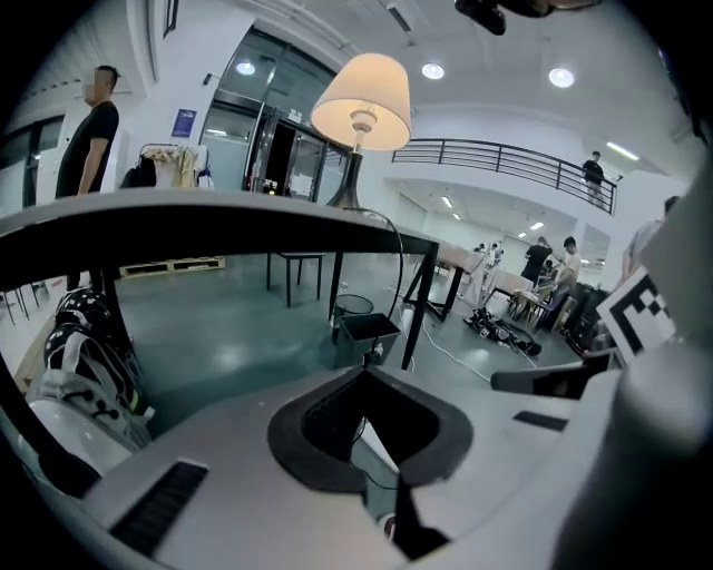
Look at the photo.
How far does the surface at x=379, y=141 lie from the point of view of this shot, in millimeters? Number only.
340
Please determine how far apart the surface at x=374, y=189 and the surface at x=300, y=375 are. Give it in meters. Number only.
5.009
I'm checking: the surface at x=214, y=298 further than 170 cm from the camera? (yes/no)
No
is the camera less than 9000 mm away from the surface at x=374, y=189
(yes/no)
Yes
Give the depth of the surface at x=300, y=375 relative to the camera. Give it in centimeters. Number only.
72.7
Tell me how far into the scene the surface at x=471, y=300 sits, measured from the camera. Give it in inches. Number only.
49.3
